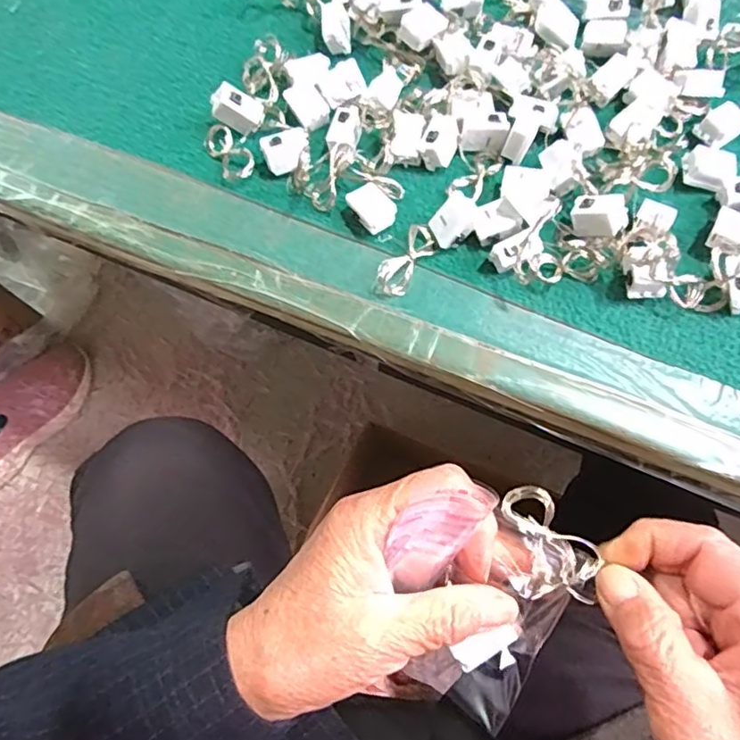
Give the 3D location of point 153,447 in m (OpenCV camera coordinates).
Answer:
(-0.169, 0.062, 0.475)

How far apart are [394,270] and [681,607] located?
0.715 feet

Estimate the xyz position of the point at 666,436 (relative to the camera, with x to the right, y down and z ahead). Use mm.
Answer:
(155, 35, 301)

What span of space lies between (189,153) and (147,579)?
28.2 cm

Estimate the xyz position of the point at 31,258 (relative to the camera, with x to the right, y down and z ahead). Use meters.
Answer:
(-0.586, -0.191, 1.086)

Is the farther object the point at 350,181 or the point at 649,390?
the point at 350,181

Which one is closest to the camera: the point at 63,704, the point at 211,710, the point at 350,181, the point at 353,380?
the point at 211,710

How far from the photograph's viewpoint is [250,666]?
21.1 centimetres

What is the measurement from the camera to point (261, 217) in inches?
14.78

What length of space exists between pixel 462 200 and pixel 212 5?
0.802 ft

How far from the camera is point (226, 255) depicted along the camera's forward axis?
36.7cm

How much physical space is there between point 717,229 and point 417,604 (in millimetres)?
260

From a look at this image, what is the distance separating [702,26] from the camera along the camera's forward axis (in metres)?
0.375

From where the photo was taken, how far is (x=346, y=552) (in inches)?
8.75

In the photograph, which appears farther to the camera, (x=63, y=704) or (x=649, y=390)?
(x=649, y=390)

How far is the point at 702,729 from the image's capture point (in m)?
0.183

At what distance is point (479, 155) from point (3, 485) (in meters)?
0.902

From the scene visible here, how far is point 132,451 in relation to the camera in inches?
18.77

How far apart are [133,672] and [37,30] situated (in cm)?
43.8

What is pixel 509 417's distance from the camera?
342 millimetres

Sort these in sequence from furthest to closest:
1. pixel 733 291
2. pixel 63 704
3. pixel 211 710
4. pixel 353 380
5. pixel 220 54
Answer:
pixel 353 380 → pixel 220 54 → pixel 733 291 → pixel 63 704 → pixel 211 710

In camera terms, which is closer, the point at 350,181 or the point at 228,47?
the point at 350,181

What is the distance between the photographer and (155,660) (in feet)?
0.750
